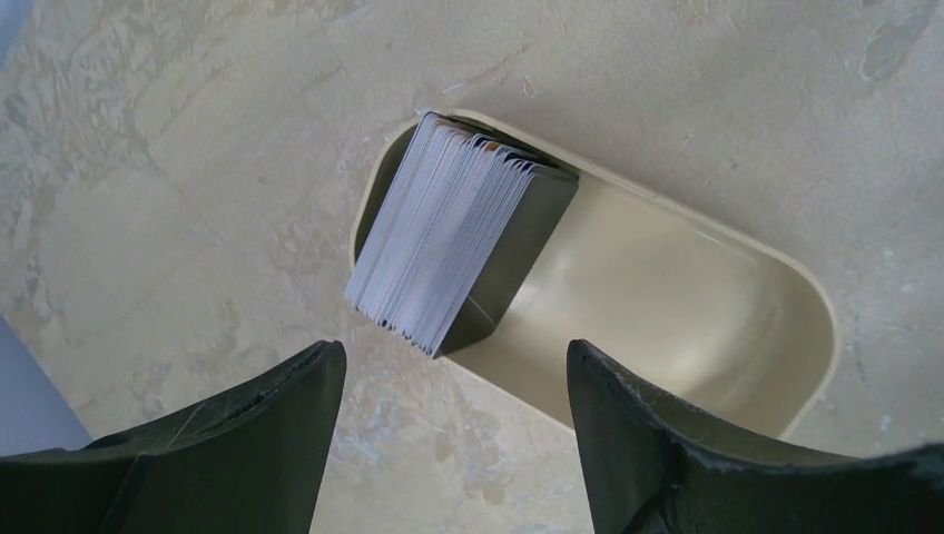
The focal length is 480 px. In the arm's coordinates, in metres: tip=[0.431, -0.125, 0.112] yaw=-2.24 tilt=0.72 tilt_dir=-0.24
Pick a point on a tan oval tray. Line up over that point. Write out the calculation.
Tan oval tray: pixel (650, 283)
Spot straight below the gripper: (525, 290)
Offset right in the image ~ 0.056 m
Offset up in the image ~ 0.008 m
Image right, in the arm's axes = (cos(yaw), sin(yaw)) = (cos(-2.24), sin(-2.24)) = (-0.620, -0.784)
Image up, in the arm's axes = (-sin(yaw), cos(yaw)) = (0.784, -0.620)
Move = offset right * image right + offset up * image up = 0.056 * (-0.620, -0.784) + 0.008 * (0.784, -0.620) = (-0.028, -0.049) m
New position = tip + move = (0.431, -0.125) + (-0.028, -0.049) = (0.403, -0.174) m
Length of the move = sqrt((-0.028)**2 + (-0.049)**2) = 0.056 m
Lined up before the move (within 0.02 m)? 0.056 >= 0.02, so no
